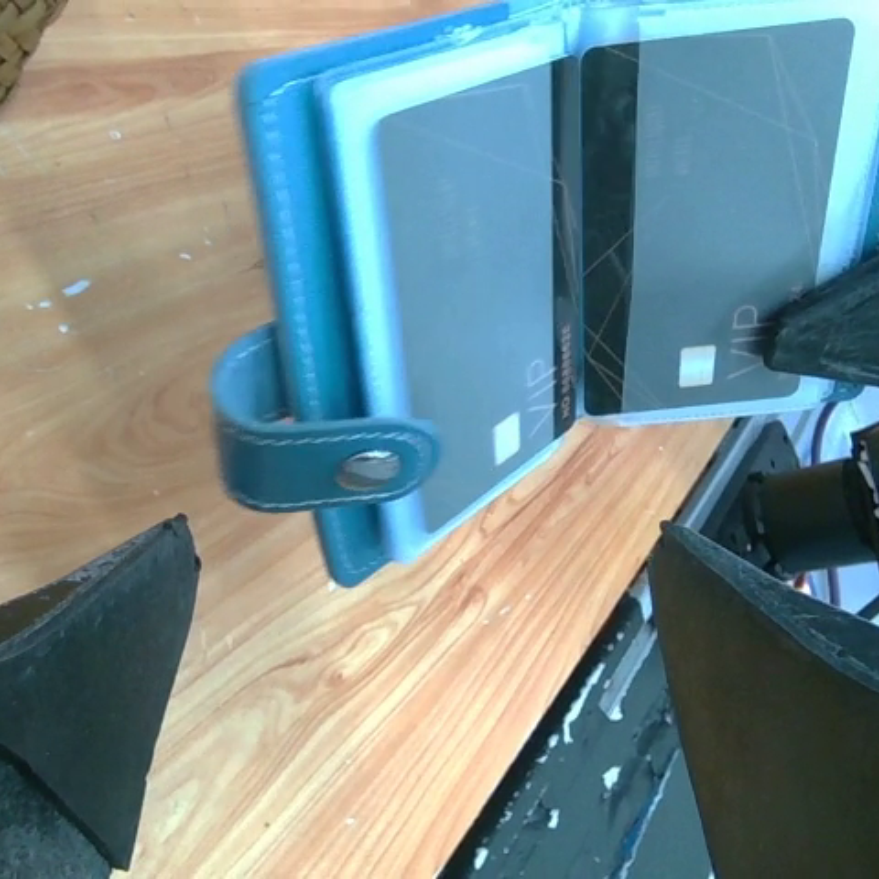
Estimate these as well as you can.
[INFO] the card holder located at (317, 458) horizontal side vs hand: left
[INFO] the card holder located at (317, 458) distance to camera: 5 inches
